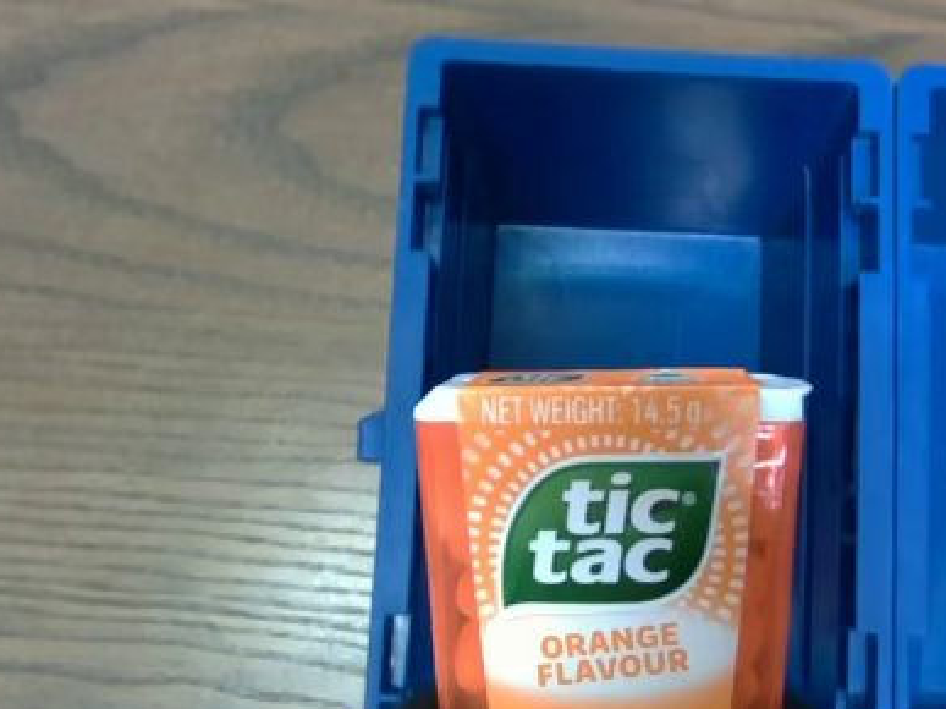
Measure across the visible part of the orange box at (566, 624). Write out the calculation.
True span ≈ 3.4 cm
Edges: (433, 624), (788, 624)
Span in pixels = 788 − 433 = 355 px
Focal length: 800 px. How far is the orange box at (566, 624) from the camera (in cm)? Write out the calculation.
Depth = focal length × true span ÷ span in pixels = 800 × 3.4 ÷ 355 = 7.7 cm
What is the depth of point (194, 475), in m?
0.23
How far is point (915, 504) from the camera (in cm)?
14.9
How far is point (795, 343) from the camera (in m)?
0.20
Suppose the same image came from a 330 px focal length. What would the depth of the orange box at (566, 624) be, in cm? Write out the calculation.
Depth = focal length × true span ÷ span in pixels = 330 × 3.4 ÷ 355 = 3.2 cm
